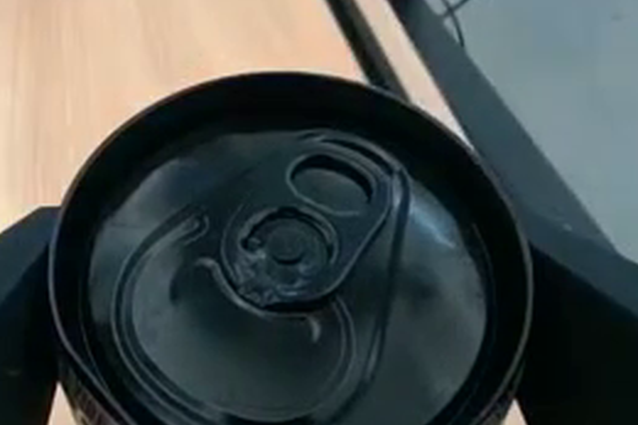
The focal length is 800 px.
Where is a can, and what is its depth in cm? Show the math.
Pixel: (293, 288)
Edge pixels: (52, 305), (531, 305)
Size in pixels = 531 - 52 = 479 px
Actual size ≈ 5.4 cm
Distance = focal length · actual size / size in pixels = 800 · 5.4 / 479 = 9.0 cm
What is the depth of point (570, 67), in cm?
141.4
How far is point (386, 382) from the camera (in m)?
0.085
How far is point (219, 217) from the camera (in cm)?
9.8
